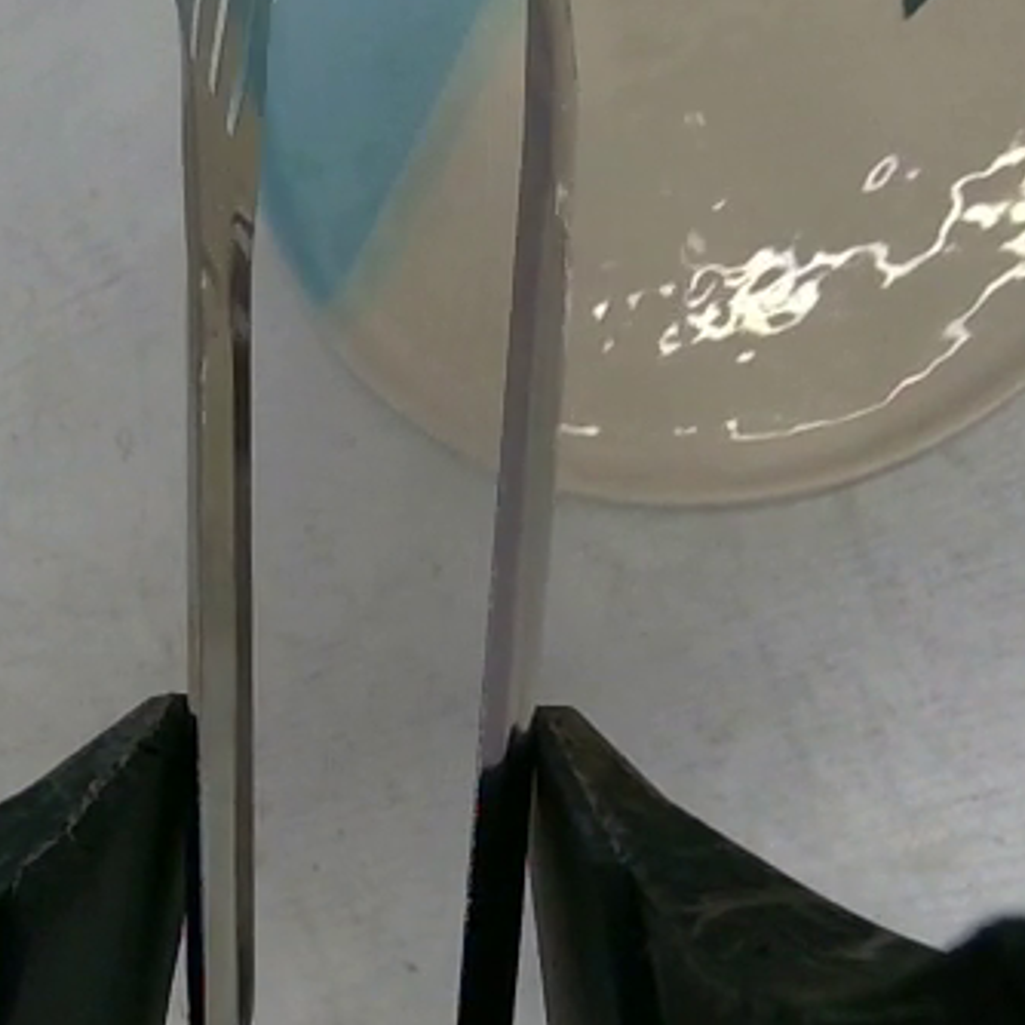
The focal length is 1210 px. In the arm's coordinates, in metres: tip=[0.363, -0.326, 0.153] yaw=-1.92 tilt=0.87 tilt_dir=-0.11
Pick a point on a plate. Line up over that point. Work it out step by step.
Plate: at (906, 90)
Where the gripper would land: (549, 638)
Offset right in the image ≈ 0.075 m
Offset up in the image ≈ 0.115 m
Image right, in the arm's axes = (cos(yaw), sin(yaw)) = (cos(-1.92), sin(-1.92)) = (-0.342, -0.940)
Image up, in the arm's axes = (-sin(yaw), cos(yaw)) = (0.940, -0.342)
Move = offset right × image right + offset up × image up = 0.075 × (-0.342, -0.940) + 0.115 × (0.940, -0.342) = (0.082, -0.110) m
New position = tip + move = (0.363, -0.326) + (0.082, -0.110) = (0.445, -0.436) m
Distance to move = √(0.082² + (-0.110)²) = 0.137 m
Lined up before moving (within 0.02 m)? 0.137 ≥ 0.02, so no
